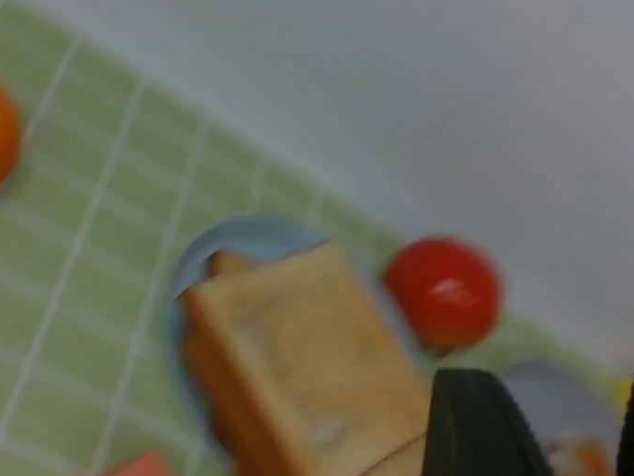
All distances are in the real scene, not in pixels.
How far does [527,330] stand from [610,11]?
261 millimetres

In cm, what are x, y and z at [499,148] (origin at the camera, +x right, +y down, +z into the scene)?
(12.5, -6.2, 59.5)

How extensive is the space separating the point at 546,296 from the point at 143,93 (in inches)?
14.66

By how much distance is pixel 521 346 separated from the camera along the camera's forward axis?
2.146ft

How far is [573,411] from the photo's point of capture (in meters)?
0.65

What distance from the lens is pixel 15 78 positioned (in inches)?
18.24

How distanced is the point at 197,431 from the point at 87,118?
0.19 metres

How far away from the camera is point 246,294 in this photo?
1.331 feet

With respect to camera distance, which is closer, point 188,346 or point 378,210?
point 188,346

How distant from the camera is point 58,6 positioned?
513mm

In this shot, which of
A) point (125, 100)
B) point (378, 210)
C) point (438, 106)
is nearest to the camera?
point (125, 100)

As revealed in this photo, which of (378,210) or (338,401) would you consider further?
(378,210)

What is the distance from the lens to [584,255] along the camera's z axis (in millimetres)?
672

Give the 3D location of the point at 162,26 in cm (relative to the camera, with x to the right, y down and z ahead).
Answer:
(-10.1, -13.9, 54.2)

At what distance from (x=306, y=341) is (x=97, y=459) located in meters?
0.11

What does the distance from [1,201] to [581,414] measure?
1.494ft

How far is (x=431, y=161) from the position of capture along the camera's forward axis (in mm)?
613

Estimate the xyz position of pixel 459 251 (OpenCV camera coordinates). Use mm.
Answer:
(90, 9, 545)

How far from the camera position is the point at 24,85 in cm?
46.5

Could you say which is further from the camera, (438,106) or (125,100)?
(438,106)

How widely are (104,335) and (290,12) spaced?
23.6 centimetres

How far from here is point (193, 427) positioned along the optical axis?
431 millimetres

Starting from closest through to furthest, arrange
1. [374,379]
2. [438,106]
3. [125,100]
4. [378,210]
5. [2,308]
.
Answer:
1. [2,308]
2. [374,379]
3. [125,100]
4. [438,106]
5. [378,210]
